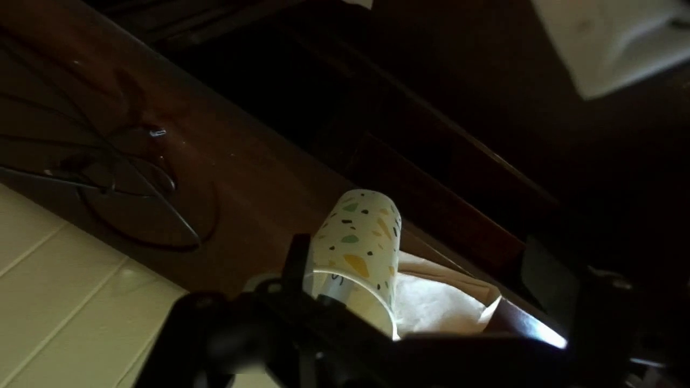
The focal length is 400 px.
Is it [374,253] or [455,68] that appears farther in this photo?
[455,68]

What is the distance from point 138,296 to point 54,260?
99mm

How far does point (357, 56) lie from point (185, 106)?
269 millimetres

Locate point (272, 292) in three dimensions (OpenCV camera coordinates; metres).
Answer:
(-0.021, 0.027, 0.112)

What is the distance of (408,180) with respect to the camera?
0.467 m

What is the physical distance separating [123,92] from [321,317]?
33.6cm

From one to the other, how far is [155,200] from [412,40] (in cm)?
35.9

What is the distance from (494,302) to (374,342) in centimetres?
30.5

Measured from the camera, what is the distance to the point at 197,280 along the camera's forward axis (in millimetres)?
487

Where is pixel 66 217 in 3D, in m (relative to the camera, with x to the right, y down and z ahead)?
(-0.339, 0.026, 0.477)

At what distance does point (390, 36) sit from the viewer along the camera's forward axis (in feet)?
1.667

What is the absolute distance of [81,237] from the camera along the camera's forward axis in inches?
19.07

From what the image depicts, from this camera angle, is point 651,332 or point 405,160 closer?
point 651,332

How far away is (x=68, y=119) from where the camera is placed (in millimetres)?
376

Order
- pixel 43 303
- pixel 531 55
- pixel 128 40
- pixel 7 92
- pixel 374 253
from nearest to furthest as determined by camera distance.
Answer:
1. pixel 374 253
2. pixel 128 40
3. pixel 7 92
4. pixel 43 303
5. pixel 531 55

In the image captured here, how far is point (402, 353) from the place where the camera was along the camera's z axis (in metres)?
0.079

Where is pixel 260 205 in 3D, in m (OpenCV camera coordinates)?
(-0.085, 0.009, 0.386)

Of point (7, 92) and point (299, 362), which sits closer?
point (299, 362)

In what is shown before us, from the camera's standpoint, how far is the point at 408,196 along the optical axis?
48.0 cm

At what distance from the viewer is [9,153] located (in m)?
0.426

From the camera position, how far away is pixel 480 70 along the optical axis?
50.6 centimetres

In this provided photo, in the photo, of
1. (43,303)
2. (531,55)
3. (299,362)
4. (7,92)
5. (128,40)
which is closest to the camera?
(299,362)
